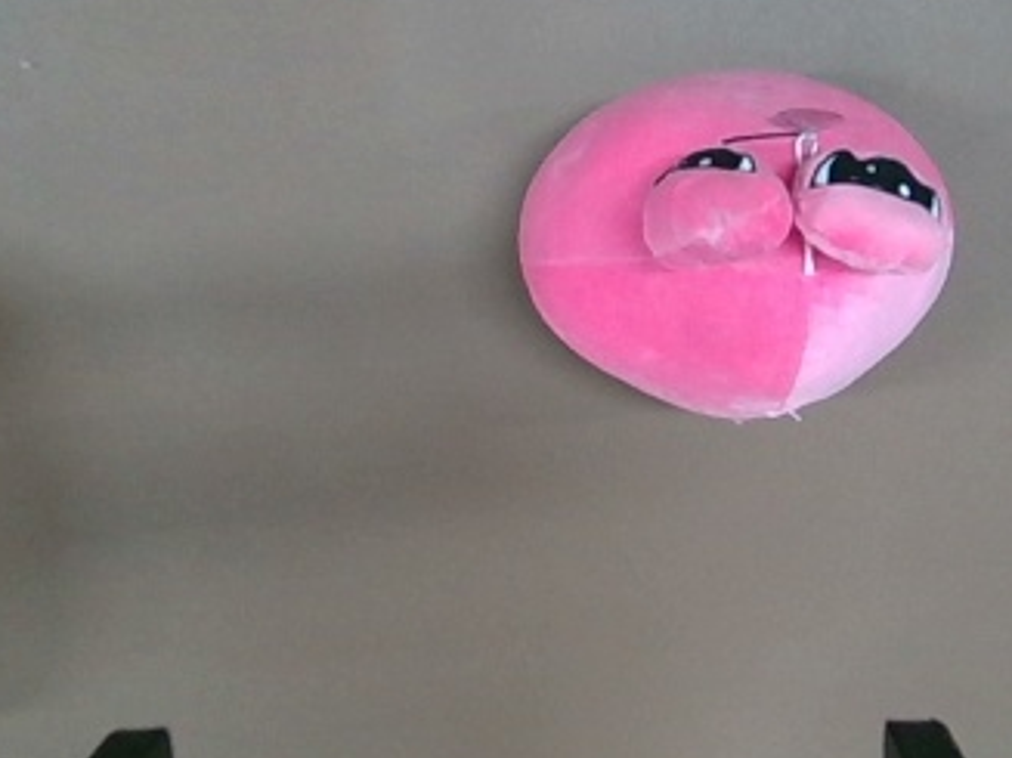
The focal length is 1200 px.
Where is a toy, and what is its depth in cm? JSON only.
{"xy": [738, 236], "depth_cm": 40.4}
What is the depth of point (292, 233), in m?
0.606
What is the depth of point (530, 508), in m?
0.633
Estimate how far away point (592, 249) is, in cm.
48.8
